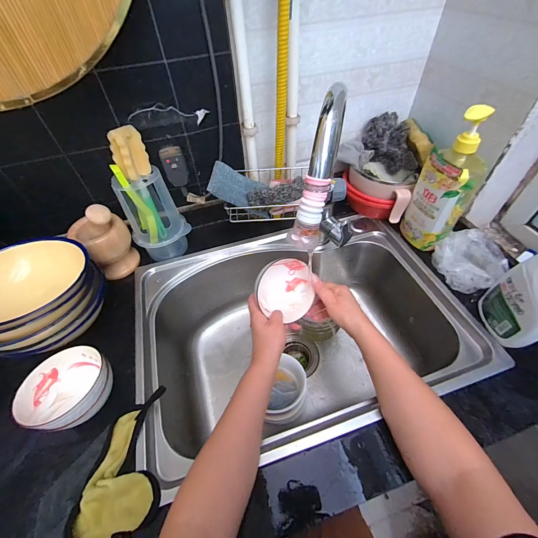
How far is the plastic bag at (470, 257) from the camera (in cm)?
53.9
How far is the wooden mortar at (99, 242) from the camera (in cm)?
55.3
